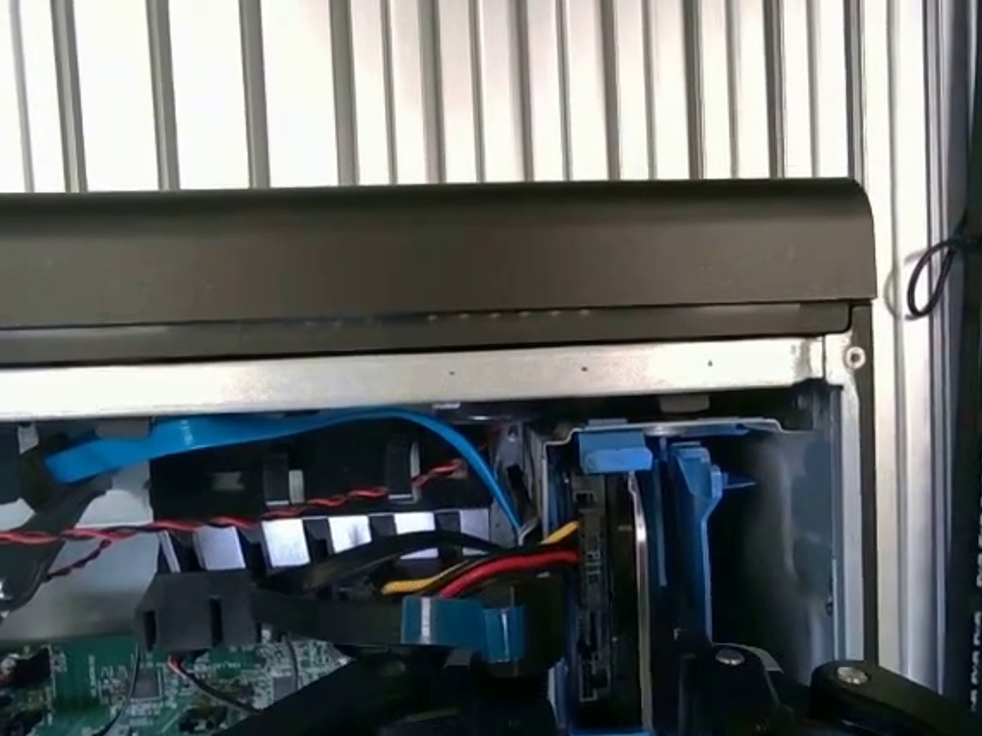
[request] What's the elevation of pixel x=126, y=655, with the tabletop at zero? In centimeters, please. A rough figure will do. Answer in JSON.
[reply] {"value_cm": 2}
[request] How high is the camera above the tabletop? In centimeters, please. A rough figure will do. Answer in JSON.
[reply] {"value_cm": 32}
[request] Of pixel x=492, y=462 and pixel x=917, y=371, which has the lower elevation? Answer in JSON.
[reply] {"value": "pixel x=917, y=371"}
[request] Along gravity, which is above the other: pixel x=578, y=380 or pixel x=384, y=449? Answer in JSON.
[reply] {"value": "pixel x=578, y=380"}
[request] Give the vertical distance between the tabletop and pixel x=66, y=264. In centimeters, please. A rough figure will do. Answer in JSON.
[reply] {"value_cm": 18}
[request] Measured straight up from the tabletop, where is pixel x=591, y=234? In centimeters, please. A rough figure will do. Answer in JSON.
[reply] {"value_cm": 18}
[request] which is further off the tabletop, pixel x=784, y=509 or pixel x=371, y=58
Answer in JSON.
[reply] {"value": "pixel x=784, y=509"}
